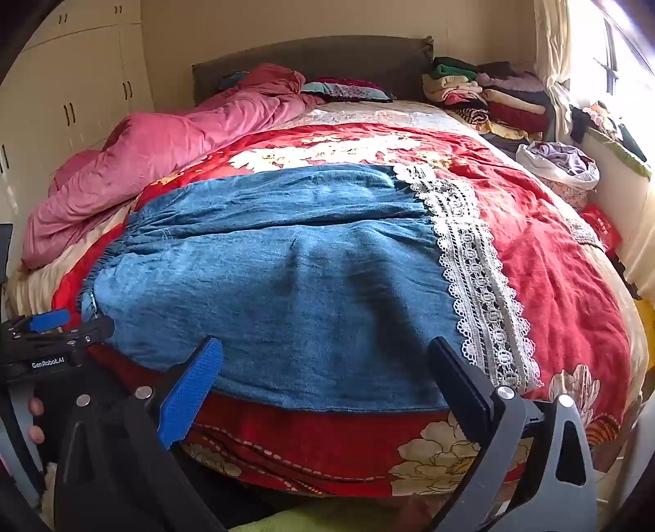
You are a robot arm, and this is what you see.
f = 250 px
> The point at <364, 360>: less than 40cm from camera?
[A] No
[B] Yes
B
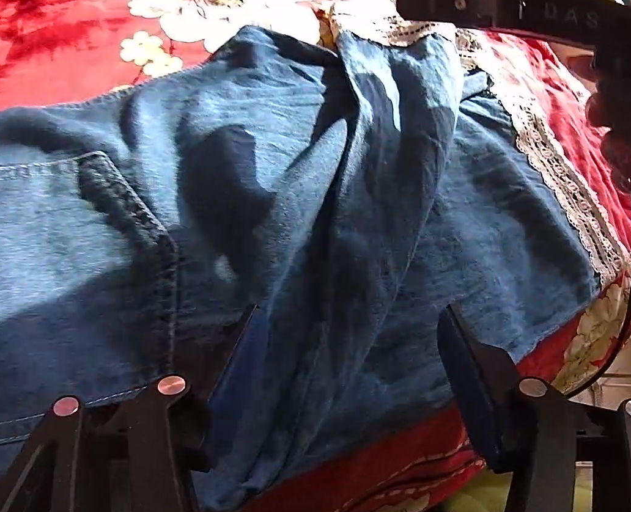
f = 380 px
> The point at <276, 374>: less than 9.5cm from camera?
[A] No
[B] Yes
A
